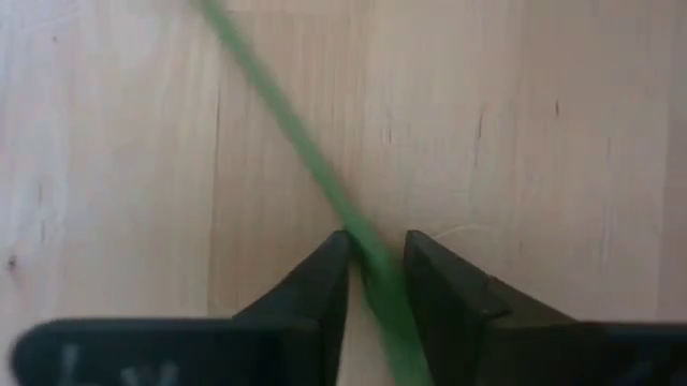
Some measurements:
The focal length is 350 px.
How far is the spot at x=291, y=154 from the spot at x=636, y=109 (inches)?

about 3.9 in

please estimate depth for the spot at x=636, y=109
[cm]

about 9.7 cm

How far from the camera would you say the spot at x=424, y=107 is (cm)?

about 9.8 cm

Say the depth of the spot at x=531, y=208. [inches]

about 3.9 in

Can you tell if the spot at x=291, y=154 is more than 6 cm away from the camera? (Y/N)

Y

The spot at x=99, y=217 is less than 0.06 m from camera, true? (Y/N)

N

